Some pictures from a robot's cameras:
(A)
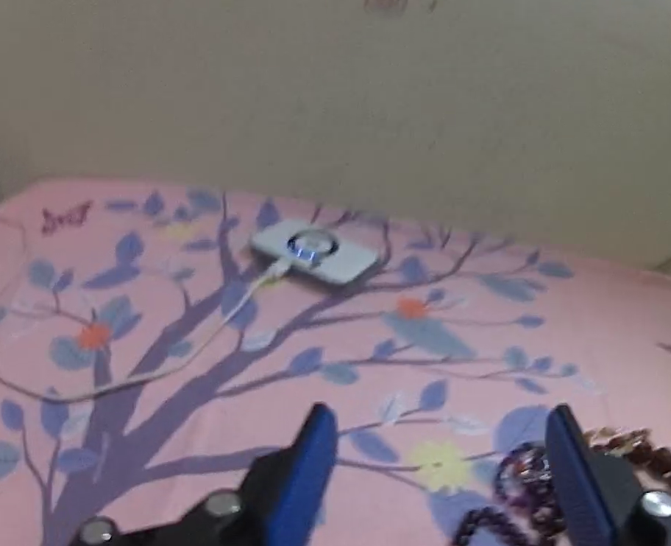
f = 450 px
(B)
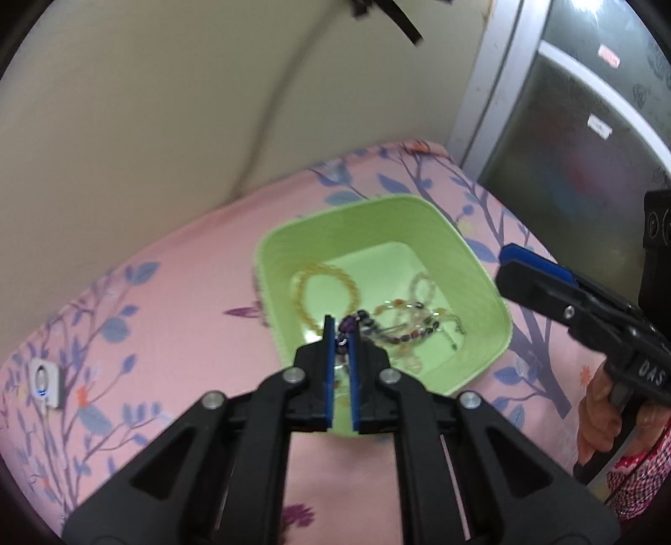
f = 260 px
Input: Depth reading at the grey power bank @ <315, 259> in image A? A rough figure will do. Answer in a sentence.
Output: The camera sees the grey power bank @ <315, 259> in image A at a depth of 14 inches.
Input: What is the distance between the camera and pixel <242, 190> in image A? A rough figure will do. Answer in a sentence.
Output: Relative to the camera, pixel <242, 190> in image A sits at a depth of 18 inches.
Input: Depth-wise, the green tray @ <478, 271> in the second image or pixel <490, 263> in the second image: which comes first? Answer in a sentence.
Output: The green tray @ <478, 271> in the second image and pixel <490, 263> in the second image differ in depth, and the closer of them is the green tray @ <478, 271> in the second image.
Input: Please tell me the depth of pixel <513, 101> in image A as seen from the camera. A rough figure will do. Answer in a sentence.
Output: Pixel <513, 101> in image A has a depth from the camera of 14 inches.
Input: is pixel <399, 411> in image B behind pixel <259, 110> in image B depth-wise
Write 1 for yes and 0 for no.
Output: 0
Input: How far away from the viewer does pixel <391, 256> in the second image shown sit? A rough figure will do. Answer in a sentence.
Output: The camera is separated from pixel <391, 256> in the second image shown by 10 inches.
